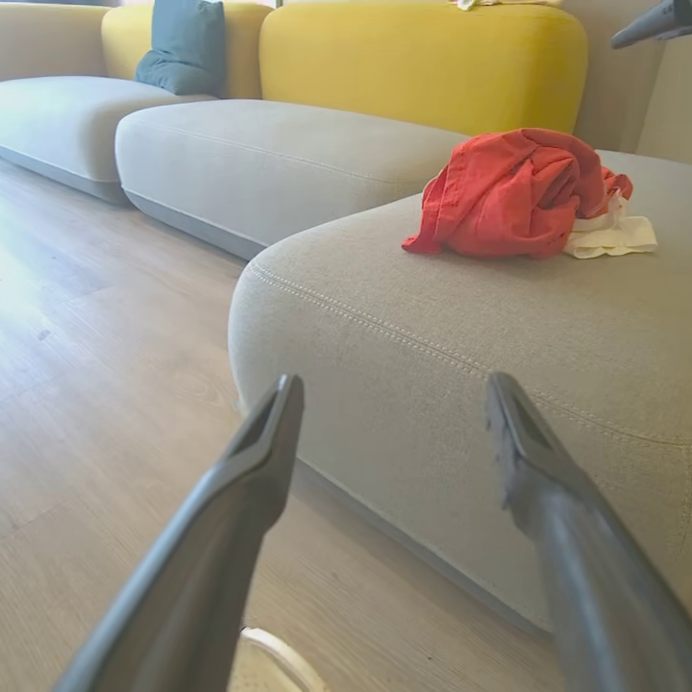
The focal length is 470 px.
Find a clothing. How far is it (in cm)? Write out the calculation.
Position in the image: (523, 181)
Edge pixels: (516, 254), (518, 129)
Size in the image = √((518 − 516)² + (254 − 129)²) = 125 px
Physical size ≈ 12.5 cm
Distance = focal length × physical size ÷ size in the image = 470 × 12.5 ÷ 125 = 47.0 cm
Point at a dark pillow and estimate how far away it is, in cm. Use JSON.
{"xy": [182, 65], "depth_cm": 169.2}
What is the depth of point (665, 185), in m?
0.864
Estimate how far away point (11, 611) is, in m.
0.517
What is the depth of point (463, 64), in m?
1.254
